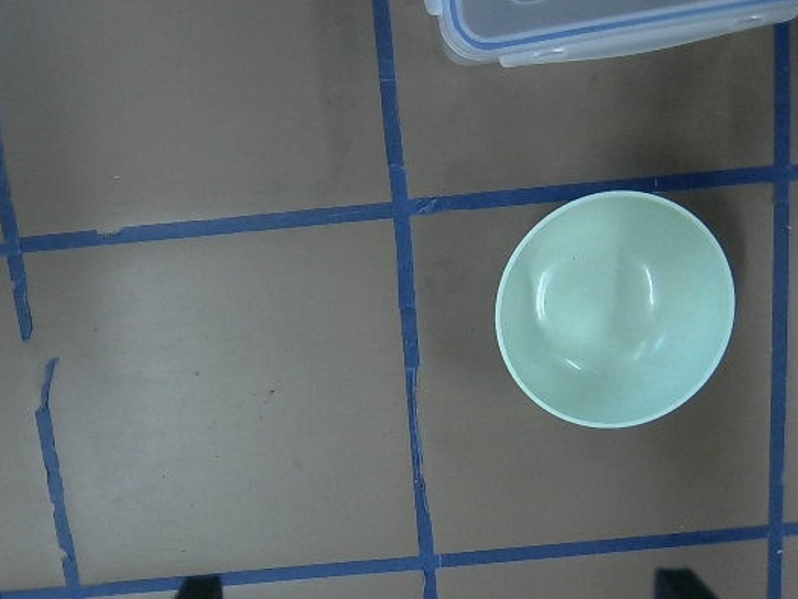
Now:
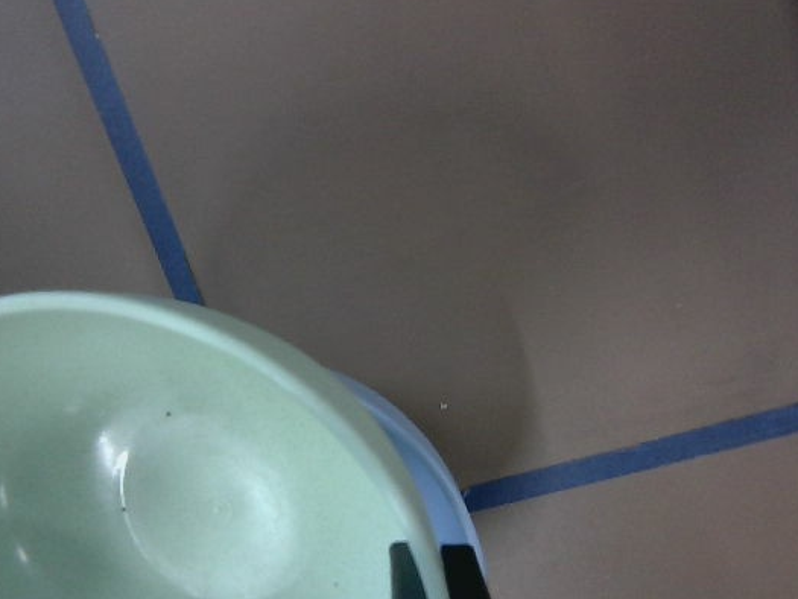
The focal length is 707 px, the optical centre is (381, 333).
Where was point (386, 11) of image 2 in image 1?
out of view
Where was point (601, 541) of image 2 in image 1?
[190, 273]
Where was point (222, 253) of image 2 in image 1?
[9, 62]
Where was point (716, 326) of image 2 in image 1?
[261, 161]
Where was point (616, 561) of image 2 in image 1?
[196, 286]
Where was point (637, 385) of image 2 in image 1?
[219, 185]
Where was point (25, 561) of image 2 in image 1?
out of view
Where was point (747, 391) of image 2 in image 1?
[272, 200]
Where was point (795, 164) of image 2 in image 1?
[306, 87]
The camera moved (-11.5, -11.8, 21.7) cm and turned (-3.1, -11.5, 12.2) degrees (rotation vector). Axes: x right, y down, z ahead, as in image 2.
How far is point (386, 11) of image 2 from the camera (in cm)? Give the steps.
Match in image 1: out of view, so can't triangulate
Depth by eye ≈ 21.2 cm
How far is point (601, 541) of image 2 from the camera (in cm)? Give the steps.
Match in image 1: (190, 273)
Lens distortion: small
Corrected for the turn = (190, 273) rotated by (3.1, 11.5, -12.2) degrees = (323, 263)
Shift in x = 323 - 601 = -278 px
Pixels from centre = 323 - 381 = -58 px
Depth = (focal length × move right - pixels from centre × move ahead) / shift = (707 × (-11.5) - (-58) × 21.7) / (-278) = (-8130.5 - (-1258.6)) / (-278) = -6871.9 / (-278) = 24.7 cm
